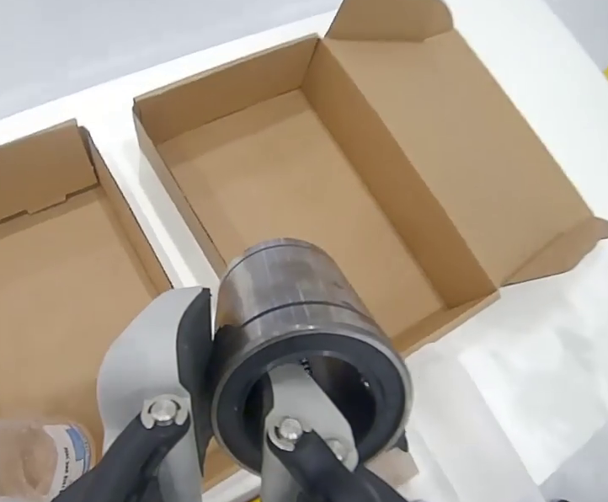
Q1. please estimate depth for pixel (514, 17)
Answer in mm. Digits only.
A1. 695

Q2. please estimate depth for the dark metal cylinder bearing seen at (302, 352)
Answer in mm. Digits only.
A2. 107

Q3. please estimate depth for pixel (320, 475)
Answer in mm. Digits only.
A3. 78

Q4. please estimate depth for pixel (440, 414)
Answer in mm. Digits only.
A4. 394

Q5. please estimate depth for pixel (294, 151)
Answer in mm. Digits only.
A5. 478

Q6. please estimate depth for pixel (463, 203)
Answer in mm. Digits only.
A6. 439

